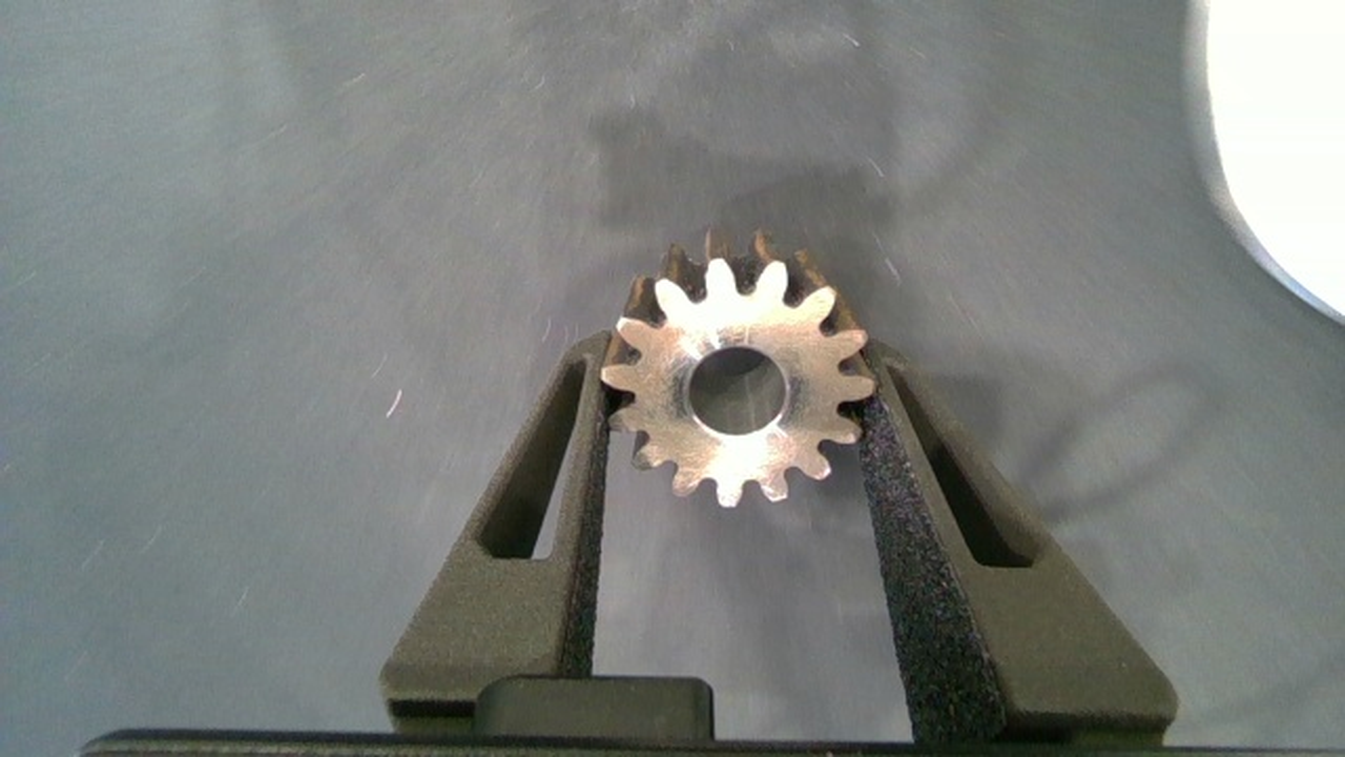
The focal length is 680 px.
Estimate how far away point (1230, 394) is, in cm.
15.5
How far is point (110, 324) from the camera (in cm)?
16.4
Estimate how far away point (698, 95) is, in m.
0.140
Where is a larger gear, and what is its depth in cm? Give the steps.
Pixel: (740, 324)
Opposite edges: (646, 310), (822, 440)
Apparent size = √((822 − 646)² + (440 − 310)²) = 219 px
Actual size ≈ 3.5 cm
Depth = focal length × actual size / apparent size = 680 × 3.5 / 219 = 10.9 cm
